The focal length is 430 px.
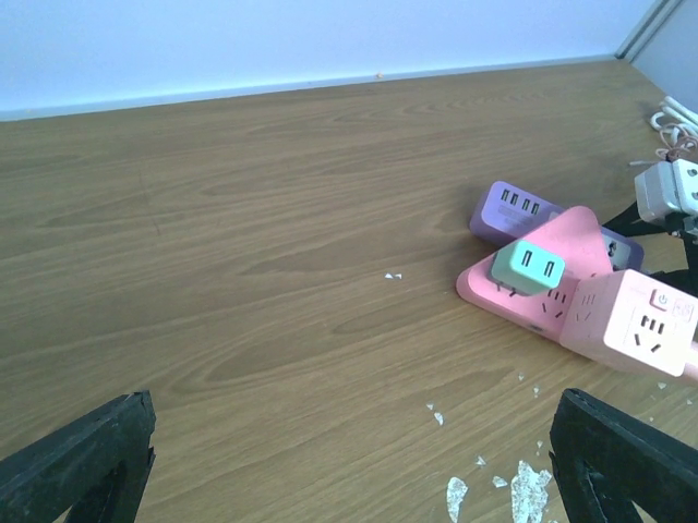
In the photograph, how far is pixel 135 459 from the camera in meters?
0.088

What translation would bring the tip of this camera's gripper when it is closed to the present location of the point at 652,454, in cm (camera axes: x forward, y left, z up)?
(-3.2, -4.5, 0.6)

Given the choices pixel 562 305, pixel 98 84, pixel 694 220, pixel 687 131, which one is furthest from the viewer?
pixel 687 131

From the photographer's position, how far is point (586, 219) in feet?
1.228

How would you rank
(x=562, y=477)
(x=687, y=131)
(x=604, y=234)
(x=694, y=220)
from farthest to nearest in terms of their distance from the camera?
(x=687, y=131)
(x=604, y=234)
(x=694, y=220)
(x=562, y=477)

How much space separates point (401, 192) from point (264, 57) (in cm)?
21.8

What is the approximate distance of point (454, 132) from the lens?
513 mm

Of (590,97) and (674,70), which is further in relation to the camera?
(674,70)

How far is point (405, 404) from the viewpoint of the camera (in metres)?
0.315

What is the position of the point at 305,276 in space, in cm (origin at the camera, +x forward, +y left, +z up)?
(35.7, 3.4, -0.8)

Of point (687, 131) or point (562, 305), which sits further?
point (687, 131)

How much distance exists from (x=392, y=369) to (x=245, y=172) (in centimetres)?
22.6

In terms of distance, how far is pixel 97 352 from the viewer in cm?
28.8

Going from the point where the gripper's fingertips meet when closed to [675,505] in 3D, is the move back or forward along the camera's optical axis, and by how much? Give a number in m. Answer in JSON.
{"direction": "back", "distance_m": 0.035}

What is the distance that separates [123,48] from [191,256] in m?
0.221

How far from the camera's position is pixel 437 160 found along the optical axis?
476 millimetres

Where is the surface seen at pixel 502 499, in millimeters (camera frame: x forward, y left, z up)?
(292, -107, -161)

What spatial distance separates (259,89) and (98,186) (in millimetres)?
209

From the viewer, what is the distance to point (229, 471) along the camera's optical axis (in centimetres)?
26.6

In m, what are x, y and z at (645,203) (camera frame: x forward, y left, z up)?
(0.311, -0.219, 0.046)

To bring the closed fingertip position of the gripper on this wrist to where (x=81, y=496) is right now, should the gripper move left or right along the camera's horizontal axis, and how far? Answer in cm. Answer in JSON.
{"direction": "left", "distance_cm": 4.8}

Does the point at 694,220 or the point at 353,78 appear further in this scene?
the point at 353,78

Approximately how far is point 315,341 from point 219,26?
326 millimetres

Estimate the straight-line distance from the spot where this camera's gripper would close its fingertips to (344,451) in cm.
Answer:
21.3

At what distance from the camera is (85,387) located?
275mm

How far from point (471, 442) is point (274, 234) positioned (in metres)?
0.228

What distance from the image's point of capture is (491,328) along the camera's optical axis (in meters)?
0.368
